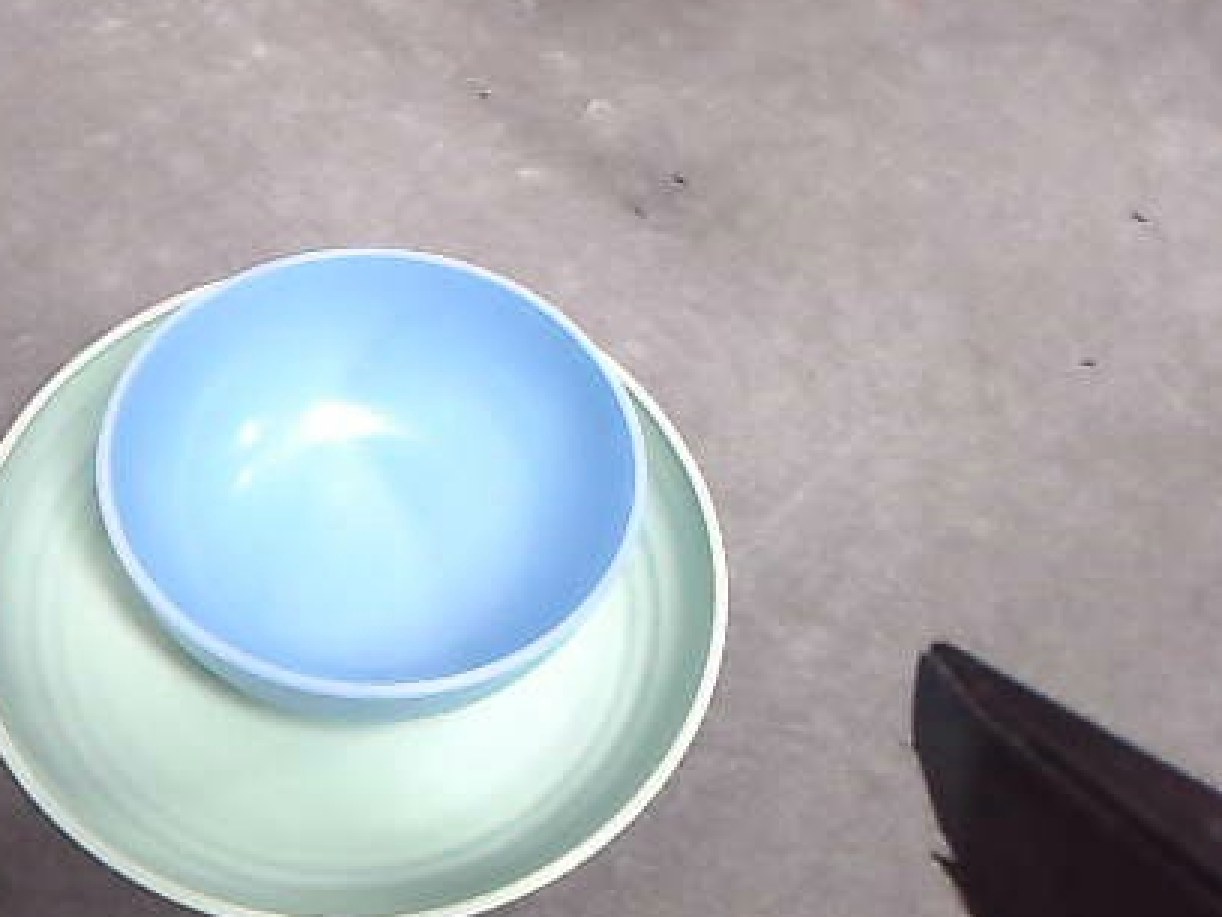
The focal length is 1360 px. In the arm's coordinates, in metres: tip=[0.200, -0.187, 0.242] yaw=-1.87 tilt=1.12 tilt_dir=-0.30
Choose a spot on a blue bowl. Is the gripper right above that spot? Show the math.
Blue bowl: at (372, 459)
Spot straight below the gripper: below the picture
Offset right in the picture ≈ -0.013 m
Offset up in the picture ≈ 0.191 m
Picture right, in the arm's axes = (cos(yaw), sin(yaw)) = (cos(-1.87), sin(-1.87)) = (-0.295, -0.956)
Picture up, in the arm's axes = (-sin(yaw), cos(yaw)) = (0.956, -0.295)
Move = offset right * picture right + offset up * picture up = -0.013 * (-0.295, -0.956) + 0.191 * (0.956, -0.295) = (0.186, -0.044) m
New position = tip + move = (0.200, -0.187) + (0.186, -0.044) = (0.386, -0.231) m
Distance to move = sqrt(0.186^2 + (-0.044)^2) = 0.191 m
Lined up (within 0.02 m)? 0.191 >= 0.02, so no
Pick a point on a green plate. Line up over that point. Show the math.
Green plate: at (259, 813)
Spot straight below the gripper: below the picture
Offset right in the picture ≈ -0.037 m
Offset up in the picture ≈ 0.082 m
Picture right, in the arm's axes = (cos(yaw), sin(yaw)) = (cos(-1.87), sin(-1.87)) = (-0.295, -0.956)
Picture up, in the arm's axes = (-sin(yaw), cos(yaw)) = (0.956, -0.295)
Move = offset right * picture right + offset up * picture up = -0.037 * (-0.295, -0.956) + 0.082 * (0.956, -0.295) = (0.089, 0.011) m
New position = tip + move = (0.200, -0.187) + (0.089, 0.011) = (0.289, -0.176) m
Distance to move = sqrt(0.089^2 + 0.011^2) = 0.090 m
Lined up already (within 0.02 m)? 0.090 >= 0.02, so no
